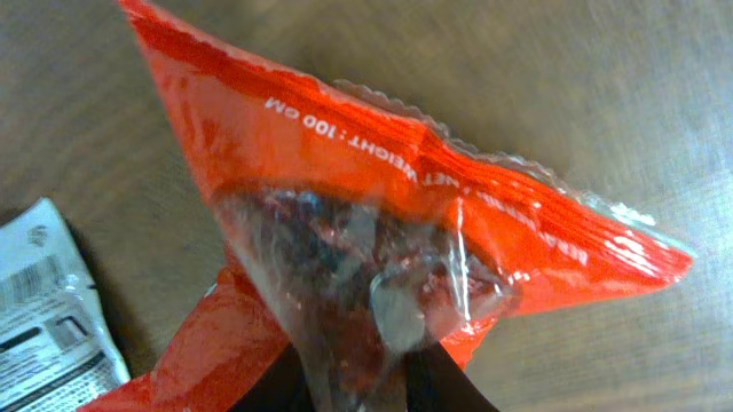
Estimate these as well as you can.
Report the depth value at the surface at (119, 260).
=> 14.7 centimeters
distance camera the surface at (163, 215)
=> 13.4 centimeters
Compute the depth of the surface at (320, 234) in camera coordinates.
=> 9.4 centimeters
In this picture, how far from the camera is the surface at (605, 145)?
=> 9.0 centimeters
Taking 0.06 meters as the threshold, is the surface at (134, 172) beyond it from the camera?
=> Yep
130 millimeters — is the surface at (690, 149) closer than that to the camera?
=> Yep
